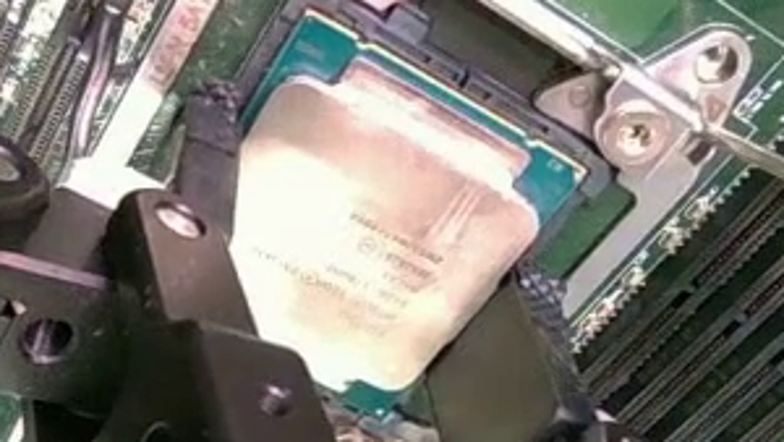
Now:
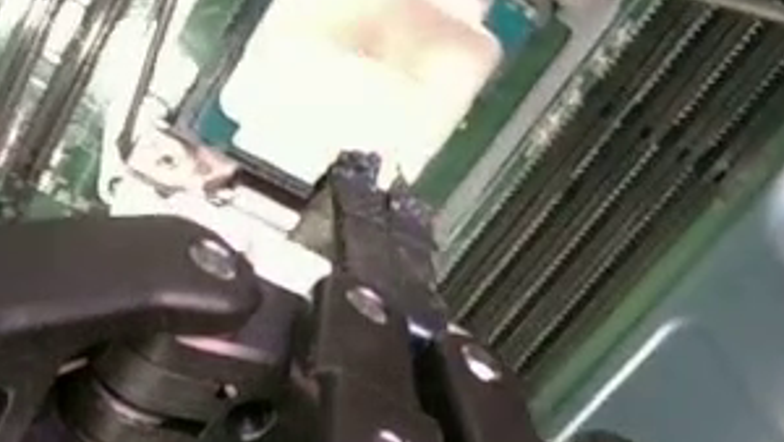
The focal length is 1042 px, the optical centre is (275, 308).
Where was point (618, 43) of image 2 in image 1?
[697, 213]
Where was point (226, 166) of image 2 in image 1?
hidden
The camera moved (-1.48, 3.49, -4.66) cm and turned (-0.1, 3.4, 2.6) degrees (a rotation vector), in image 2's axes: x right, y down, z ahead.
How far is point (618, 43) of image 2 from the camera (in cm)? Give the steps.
In image 1: (697, 213)
Lens distortion: small
Without the rotation = (697, 213) rotated by (0.1, -3.4, -2.6) degrees = (622, 196)
Shift in y = 196 - 43 = 153 px
Pixels from centre = 196 - 308 = -112 px
Depth = (focal length · move down - pixels from centre · move ahead) / shift = (1042 · 3.49 - (-112) · (-4.66)) / 153 = (3636.58 - 521.92) / 153 = 3114.66 / 153 = 20.4 cm
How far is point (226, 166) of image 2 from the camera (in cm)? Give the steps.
In image 1: hidden, so can't triangulate
Depth by eye ≈ 20.9 cm
